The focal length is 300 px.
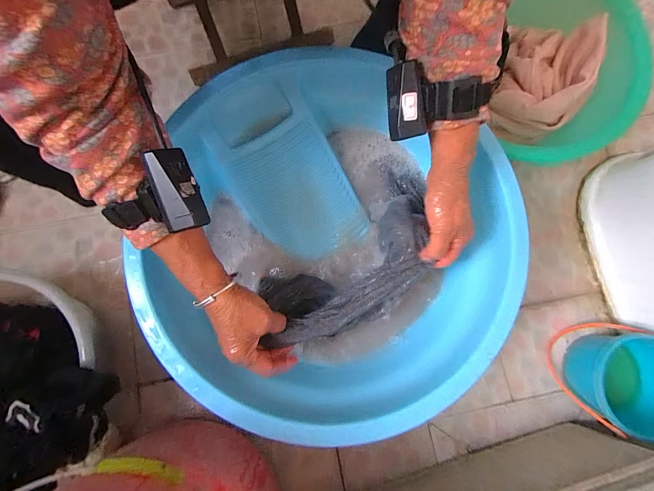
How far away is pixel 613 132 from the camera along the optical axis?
452mm

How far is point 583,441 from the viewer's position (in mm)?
443

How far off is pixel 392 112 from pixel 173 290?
1.122 ft

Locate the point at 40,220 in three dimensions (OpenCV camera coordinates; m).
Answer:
(-0.508, -0.045, 0.531)

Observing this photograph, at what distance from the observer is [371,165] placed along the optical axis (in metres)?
0.480

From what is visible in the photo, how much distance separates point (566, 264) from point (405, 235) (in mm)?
378

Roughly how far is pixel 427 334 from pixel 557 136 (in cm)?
39.7

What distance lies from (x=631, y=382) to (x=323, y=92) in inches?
27.34

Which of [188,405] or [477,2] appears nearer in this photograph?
[477,2]

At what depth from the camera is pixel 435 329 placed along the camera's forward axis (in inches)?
16.79

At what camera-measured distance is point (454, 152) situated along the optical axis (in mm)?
319

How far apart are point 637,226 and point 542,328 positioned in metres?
0.230

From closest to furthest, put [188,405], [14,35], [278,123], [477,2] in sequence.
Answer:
[14,35] < [477,2] < [278,123] < [188,405]

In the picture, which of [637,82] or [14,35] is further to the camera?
[637,82]

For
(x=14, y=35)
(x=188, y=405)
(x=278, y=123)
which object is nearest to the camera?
(x=14, y=35)

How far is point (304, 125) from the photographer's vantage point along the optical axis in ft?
1.417

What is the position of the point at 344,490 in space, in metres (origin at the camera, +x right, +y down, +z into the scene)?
(0.028, 0.377, 0.461)

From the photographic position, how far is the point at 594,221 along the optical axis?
20.91 inches

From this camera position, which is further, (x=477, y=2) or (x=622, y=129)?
(x=622, y=129)

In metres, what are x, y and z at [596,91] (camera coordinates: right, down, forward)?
(0.437, -0.249, 0.485)

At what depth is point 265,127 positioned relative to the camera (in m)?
0.425

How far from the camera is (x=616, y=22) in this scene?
0.483 m

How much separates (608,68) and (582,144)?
0.450ft
